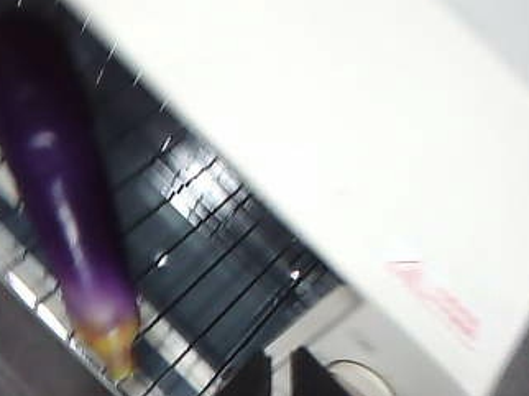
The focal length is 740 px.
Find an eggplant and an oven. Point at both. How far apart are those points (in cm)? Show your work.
Eggplant: at (59, 188), depth ~ 35.4 cm
Oven: at (281, 46), depth ~ 34.9 cm
Offset in the image plane ~ 12.5 cm
Depth offset = 35.4 - 34.9 = 0.5 cm
Distance = sqrt(offset in the image plane**2 + depth offset**2) = sqrt(12.5**2 + 0.5**2) = 12.5 cm
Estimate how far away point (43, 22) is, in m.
0.39
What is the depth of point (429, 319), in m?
0.30
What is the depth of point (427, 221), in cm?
33.4
